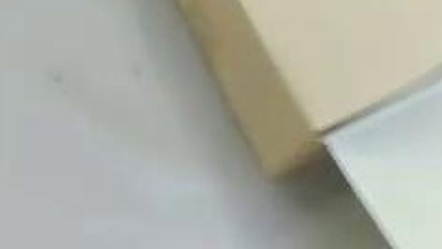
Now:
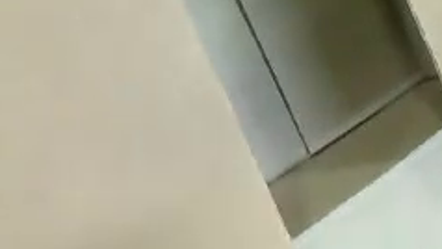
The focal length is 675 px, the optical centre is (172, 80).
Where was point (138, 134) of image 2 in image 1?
out of view
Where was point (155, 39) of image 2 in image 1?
out of view
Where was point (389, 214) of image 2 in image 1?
out of view
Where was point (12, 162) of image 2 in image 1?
out of view
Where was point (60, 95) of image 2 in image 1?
out of view
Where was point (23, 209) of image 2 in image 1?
out of view
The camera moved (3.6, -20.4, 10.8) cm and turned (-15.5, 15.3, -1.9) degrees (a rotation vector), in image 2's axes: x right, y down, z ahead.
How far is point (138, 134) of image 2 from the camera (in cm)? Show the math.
In image 1: out of view, so can't triangulate
Depth by eye ≈ 25.5 cm
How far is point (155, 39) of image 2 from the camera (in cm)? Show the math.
In image 1: out of view, so can't triangulate
Depth by eye ≈ 25.4 cm
